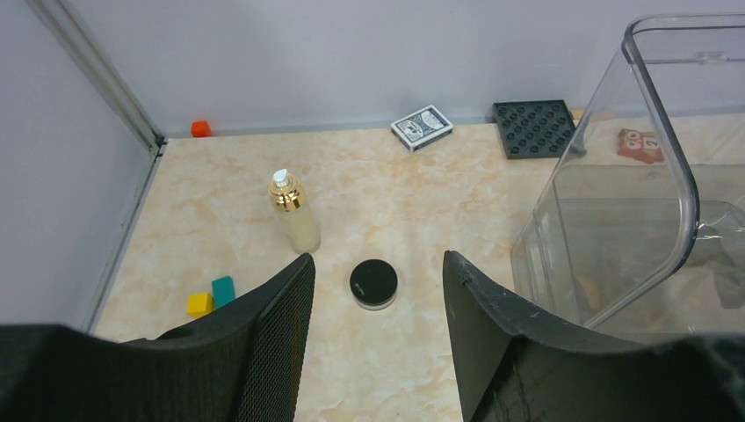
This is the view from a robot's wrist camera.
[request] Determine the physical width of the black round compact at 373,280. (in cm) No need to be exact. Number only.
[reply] 6
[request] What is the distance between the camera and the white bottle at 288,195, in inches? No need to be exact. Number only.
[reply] 17
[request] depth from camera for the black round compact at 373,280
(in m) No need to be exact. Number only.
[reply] 0.49
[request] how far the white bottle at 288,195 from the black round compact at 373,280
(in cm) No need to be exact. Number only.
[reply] 15
